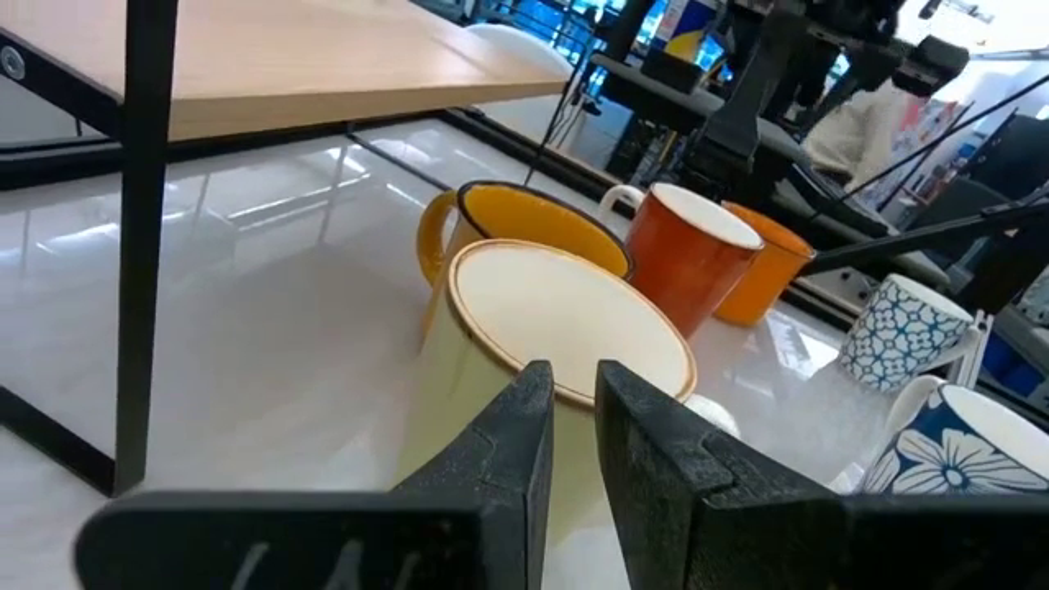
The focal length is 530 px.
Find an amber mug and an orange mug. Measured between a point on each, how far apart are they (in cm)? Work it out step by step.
Amber mug: pixel (512, 212), depth: about 35.2 cm
Orange mug: pixel (789, 253), depth: about 53.3 cm
Offset across the image: about 27.4 cm
Depth offset = 53.3 - 35.2 = 18.1 cm
Straight-line distance = sqrt(offset across the image^2 + depth offset^2) = sqrt(27.4^2 + 18.1^2) = 32.8 cm
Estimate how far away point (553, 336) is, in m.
0.17
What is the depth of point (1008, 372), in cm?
211.5
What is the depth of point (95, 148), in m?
0.35
